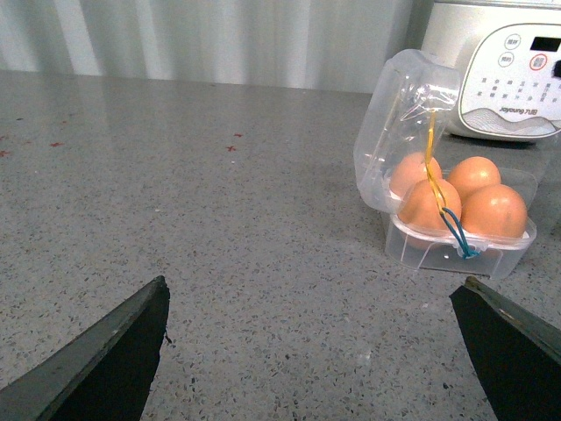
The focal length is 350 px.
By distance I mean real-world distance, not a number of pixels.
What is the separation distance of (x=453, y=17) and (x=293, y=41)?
0.325 metres

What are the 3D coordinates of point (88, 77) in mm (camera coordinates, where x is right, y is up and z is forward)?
(-400, 287, 723)

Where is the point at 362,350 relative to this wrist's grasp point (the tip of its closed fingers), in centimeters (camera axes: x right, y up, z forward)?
(3.8, -5.5, 9.6)

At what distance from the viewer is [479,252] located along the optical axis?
234 millimetres

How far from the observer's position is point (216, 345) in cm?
19.6

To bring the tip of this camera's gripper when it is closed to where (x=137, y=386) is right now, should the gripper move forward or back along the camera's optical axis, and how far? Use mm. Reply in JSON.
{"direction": "back", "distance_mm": 19}

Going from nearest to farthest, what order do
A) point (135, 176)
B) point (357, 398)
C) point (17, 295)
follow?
point (357, 398) → point (17, 295) → point (135, 176)

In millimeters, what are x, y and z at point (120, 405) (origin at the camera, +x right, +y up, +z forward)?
(-35, -42, 76)

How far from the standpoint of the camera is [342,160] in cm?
42.1

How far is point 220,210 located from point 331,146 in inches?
8.28

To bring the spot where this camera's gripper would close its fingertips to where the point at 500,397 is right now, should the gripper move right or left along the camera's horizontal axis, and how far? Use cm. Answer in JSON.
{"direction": "right", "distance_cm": 4.4}

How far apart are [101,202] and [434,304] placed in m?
0.288

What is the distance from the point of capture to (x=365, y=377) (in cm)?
18.4

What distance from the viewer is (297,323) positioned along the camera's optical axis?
0.212m

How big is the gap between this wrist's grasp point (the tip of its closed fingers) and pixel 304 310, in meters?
0.125

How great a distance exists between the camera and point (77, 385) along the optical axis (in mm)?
62

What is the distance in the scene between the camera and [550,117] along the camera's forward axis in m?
0.451

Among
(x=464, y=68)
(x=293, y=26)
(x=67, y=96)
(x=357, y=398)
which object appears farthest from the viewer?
(x=293, y=26)

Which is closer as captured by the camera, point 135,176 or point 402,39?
point 135,176

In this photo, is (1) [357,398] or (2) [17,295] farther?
(2) [17,295]

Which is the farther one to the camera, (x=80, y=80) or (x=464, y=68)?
(x=80, y=80)

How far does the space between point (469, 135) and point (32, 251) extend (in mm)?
531

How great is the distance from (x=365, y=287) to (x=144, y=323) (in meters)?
0.184

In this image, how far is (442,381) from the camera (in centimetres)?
18.3

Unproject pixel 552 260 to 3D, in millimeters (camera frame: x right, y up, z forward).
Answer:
(219, -36, 278)

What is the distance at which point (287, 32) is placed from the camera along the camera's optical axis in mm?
685
